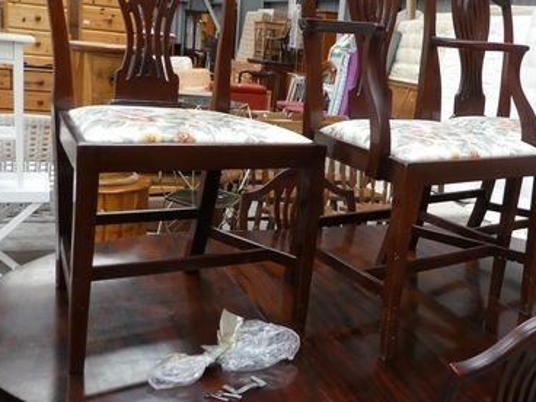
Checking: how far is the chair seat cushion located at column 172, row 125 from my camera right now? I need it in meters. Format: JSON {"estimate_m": 2.063}
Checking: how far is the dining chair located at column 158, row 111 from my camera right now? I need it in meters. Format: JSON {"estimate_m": 2.227}
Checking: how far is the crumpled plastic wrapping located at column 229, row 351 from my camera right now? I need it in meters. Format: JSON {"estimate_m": 2.046}
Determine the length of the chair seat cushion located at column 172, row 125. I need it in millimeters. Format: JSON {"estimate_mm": 495}
